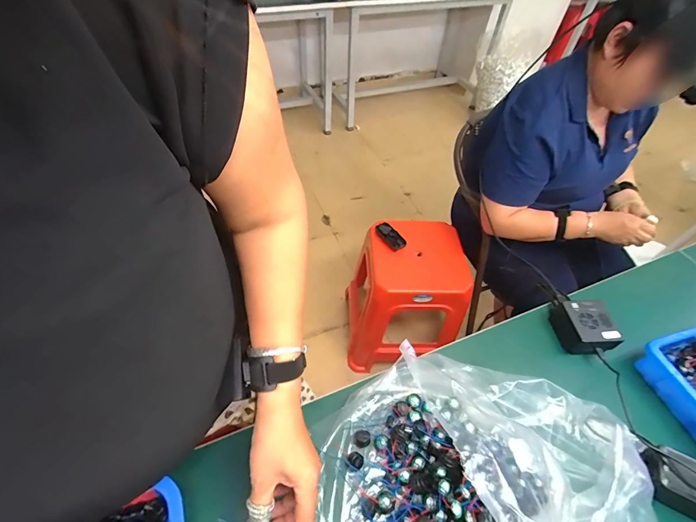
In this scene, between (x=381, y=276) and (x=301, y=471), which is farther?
(x=381, y=276)

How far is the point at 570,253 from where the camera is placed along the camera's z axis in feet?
3.341

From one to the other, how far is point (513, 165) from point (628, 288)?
0.406m

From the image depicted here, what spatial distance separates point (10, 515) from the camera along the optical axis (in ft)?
0.723

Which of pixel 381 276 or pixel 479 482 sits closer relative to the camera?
pixel 479 482

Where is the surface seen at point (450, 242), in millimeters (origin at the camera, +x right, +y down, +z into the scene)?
(332, -60, 1069)

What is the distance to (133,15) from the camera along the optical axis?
0.150 meters

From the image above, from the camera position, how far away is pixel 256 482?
1.048 feet

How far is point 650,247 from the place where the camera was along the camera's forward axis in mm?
1669

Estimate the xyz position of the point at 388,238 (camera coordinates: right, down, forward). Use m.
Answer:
(0.127, -0.069, 1.047)

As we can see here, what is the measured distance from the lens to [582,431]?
18.77 inches

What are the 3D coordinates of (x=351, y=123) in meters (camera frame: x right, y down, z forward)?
(0.029, -1.025, 2.480)

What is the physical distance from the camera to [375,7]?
1.927 metres

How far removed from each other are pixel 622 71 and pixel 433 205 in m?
1.261

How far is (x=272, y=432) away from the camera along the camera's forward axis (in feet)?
1.063

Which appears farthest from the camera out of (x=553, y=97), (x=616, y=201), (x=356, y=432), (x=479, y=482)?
(x=616, y=201)

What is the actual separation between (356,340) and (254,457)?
956 millimetres

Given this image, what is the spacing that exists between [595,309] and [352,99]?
7.581 feet

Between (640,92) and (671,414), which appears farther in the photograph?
(640,92)

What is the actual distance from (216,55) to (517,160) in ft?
2.570

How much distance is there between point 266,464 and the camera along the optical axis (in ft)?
1.049

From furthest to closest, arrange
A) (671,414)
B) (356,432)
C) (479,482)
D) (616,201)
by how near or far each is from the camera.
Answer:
1. (616,201)
2. (671,414)
3. (356,432)
4. (479,482)

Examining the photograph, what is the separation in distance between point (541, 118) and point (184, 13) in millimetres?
795
